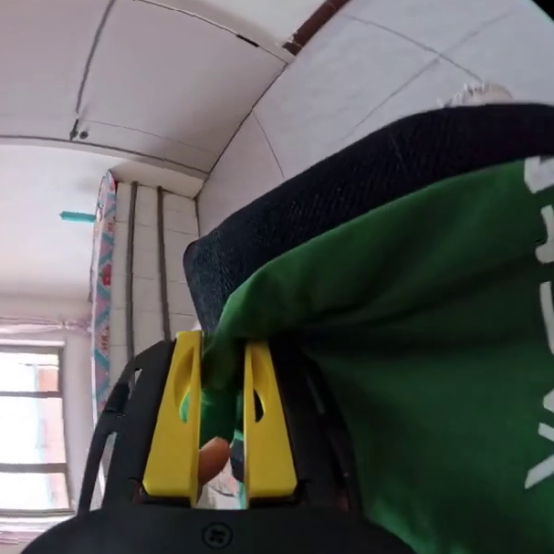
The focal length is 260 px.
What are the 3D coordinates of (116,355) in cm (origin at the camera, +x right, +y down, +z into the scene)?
(-83.2, 38.1, 111.2)

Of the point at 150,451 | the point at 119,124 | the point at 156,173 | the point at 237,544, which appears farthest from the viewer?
the point at 156,173

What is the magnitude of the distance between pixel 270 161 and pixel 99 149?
1.170 m

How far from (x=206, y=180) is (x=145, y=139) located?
594 mm

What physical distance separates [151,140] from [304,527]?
2.006m

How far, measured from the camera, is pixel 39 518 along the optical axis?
103.5 cm

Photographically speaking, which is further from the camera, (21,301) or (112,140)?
(21,301)

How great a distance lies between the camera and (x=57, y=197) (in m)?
1.535

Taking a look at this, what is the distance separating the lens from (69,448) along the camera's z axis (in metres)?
1.766

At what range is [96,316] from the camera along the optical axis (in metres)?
1.139

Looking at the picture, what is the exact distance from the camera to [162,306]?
1431 mm

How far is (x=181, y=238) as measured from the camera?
5.864 feet

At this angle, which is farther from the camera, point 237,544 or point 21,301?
point 21,301

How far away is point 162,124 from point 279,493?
76.52 inches

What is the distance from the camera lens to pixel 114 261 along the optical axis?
4.468 feet

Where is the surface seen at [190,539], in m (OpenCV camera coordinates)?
(-0.015, 0.052, 0.031)

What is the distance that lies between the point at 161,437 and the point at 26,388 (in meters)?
3.576

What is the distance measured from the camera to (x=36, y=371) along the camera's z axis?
2.026 meters

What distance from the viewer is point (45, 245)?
1812mm

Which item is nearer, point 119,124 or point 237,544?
point 237,544

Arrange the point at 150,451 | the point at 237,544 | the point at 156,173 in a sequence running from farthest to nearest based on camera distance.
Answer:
the point at 156,173 > the point at 150,451 > the point at 237,544

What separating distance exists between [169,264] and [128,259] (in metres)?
0.276

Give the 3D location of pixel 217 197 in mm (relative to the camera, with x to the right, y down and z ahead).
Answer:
(-408, -587, 1822)
